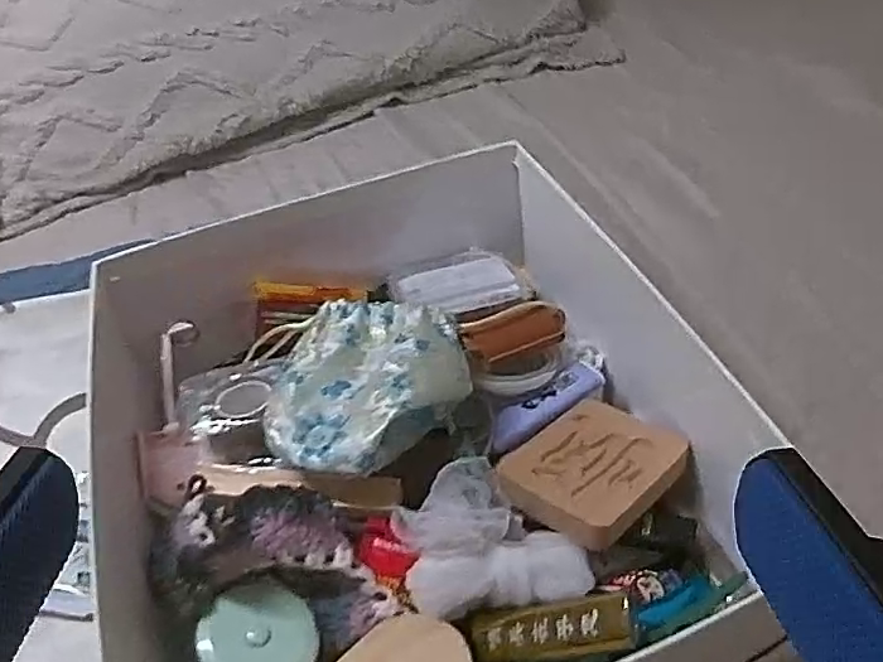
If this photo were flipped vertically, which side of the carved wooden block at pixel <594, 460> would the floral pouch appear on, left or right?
left
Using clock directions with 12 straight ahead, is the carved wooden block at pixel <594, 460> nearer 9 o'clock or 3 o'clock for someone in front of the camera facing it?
9 o'clock
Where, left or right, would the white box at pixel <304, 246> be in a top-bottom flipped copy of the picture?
left
